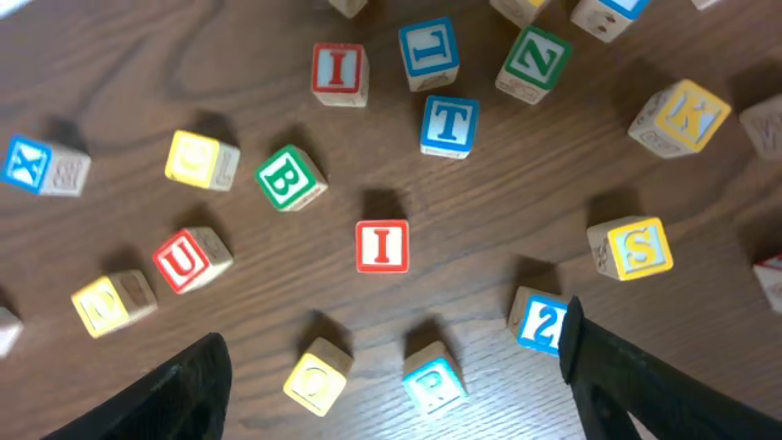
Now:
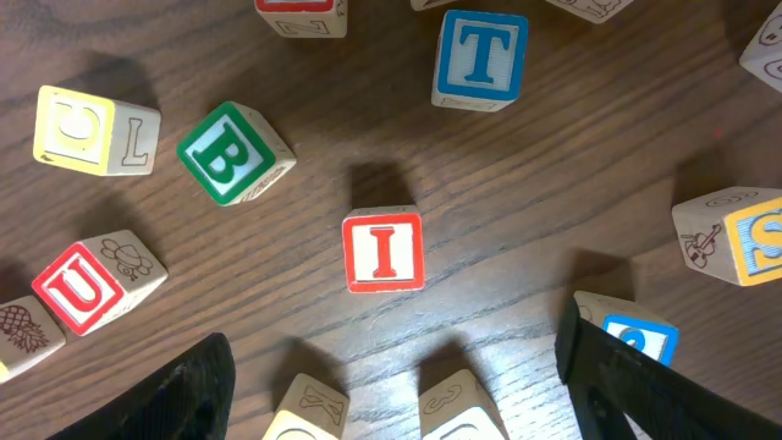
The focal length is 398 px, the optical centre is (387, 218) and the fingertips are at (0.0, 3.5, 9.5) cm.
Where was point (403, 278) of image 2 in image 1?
[394, 264]
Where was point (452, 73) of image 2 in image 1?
[430, 133]
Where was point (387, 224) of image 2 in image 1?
[385, 227]
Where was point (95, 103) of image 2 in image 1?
[207, 142]
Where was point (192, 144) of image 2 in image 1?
[263, 170]
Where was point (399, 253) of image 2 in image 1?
[393, 248]
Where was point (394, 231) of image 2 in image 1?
[389, 232]
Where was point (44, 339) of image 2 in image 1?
[146, 300]
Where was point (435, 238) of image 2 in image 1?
[419, 244]
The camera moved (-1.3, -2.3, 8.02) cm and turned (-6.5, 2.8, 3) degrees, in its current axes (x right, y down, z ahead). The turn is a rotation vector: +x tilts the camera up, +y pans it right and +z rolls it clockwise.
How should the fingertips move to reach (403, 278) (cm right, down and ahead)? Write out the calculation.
Same point in image 1: (394, 264)
Lens distortion: small
Corrected for the turn = (394, 264) rotated by (6.5, -2.8, -3) degrees = (376, 219)
Disparity in y = 219 - 278 = -59 px
Pixels from centre = 219 - 218 = 1 px
Depth = (focal length * move down - pixels from centre * move ahead) / disparity = (398 * (-2.3) - 1 * 8.02) / (-59) = (-915.4 - 8.02) / (-59) = -923.42 / (-59) = 15.7 cm
Right of the camera = (x - centre x) * depth / focal length = (403 - 387) * 15.7 / 398 = 0.6 cm
Down from the camera = (y - centre y) * depth / focal length = (278 - 218) * 15.7 / 398 = 2.4 cm
Offset = (right, down, depth) - fingertips = (0.6, 2.4, 15.7) - (0.0, 3.5, 9.5) = (0.6, -1.1, 6.2) cm
Between the fingers? no
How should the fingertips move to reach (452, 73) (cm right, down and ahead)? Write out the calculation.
Same point in image 1: (430, 133)
Lens distortion: small
Corrected for the turn = (430, 133) rotated by (6.5, -2.8, -3) degrees = (406, 83)
Disparity in x = 406 - 452 = -46 px
Pixels from centre = 406 - 387 = 19 px
Depth = (focal length * move right - pixels from centre * move ahead) / disparity = (398 * (-1.3) - 19 * 8.02) / (-46) = (-517.4 - 152.38) / (-46) = -669.78 / (-46) = 14.6 cm
Right of the camera = (x - centre x) * depth / focal length = (452 - 387) * 14.6 / 398 = 2.4 cm
Down from the camera = (y - centre y) * depth / focal length = (73 - 218) * 14.6 / 398 = -5.3 cm
Offset = (right, down, depth) - fingertips = (2.4, -5.3, 14.6) - (0.0, 3.5, 9.5) = (2.4, -8.8, 5.1) cm
Between the fingers? no
